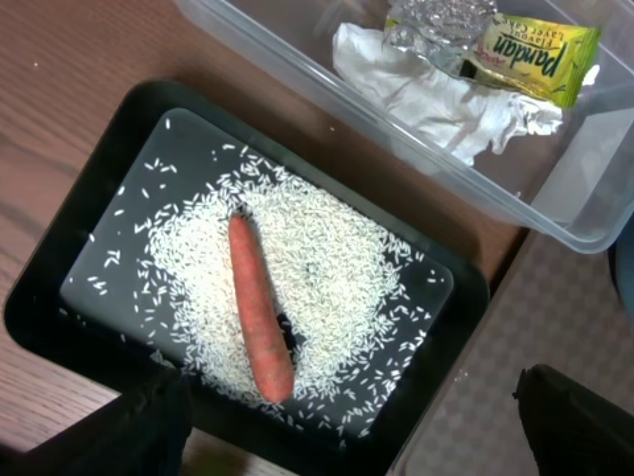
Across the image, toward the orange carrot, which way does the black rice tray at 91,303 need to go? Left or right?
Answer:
Right
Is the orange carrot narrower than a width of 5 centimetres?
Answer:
Yes
